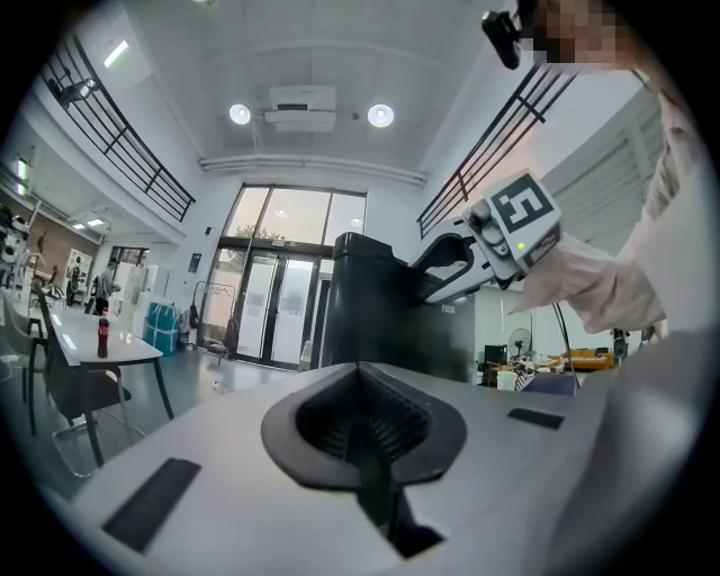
Can you tell how far the point at 433,179 is from the camera?
3.46 m.
Is the point at 254,348 located more distant from the camera compared to the point at 385,192? Write 1 for yes and 0 for no.
0
What's the camera depth reading for the point at 320,276?
3.71 m.
